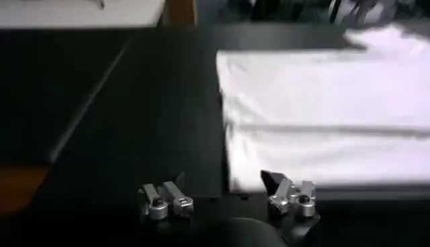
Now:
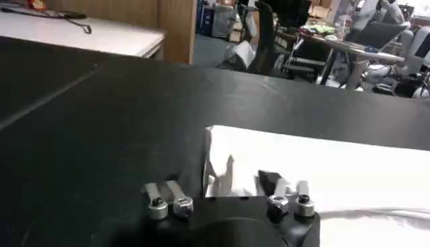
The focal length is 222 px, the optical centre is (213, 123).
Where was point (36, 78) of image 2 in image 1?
[88, 62]
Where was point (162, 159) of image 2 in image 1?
[191, 106]
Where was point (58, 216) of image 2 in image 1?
[144, 142]
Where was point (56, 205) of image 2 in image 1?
[140, 137]
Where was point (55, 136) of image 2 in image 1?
[121, 101]
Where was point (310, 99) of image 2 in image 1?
[299, 44]
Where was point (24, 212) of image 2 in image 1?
[127, 142]
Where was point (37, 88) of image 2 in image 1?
[93, 70]
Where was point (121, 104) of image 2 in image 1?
[154, 73]
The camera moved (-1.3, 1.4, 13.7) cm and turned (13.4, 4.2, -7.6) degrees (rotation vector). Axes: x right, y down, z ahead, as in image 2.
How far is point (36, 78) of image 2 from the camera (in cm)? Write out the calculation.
Match in image 1: (88, 62)
Lens distortion: small
Without the rotation = (88, 62) rotated by (-13.4, -4.2, 7.6) degrees = (78, 97)
Shift in x = 78 - 36 = 42 px
Pixels from centre = 78 - 213 = -135 px
Depth = (focal length * move right - pixels from centre * move ahead) / shift = (222 * (-1.3) - (-135) * 13.7) / 42 = (-288.6 - (-1849.5)) / 42 = 1560.9 / 42 = 37.2 cm
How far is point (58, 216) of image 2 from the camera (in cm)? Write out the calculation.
Match in image 1: (144, 142)
Lens distortion: small
Without the rotation = (144, 142) rotated by (-13.4, -4.2, 7.6) degrees = (116, 186)
Shift in x = 116 - 58 = 58 px
Pixels from centre = 116 - 213 = -97 px
Depth = (focal length * move right - pixels from centre * move ahead) / shift = (222 * (-1.3) - (-97) * 13.7) / 58 = (-288.6 - (-1328.9)) / 58 = 1040.3 / 58 = 17.9 cm
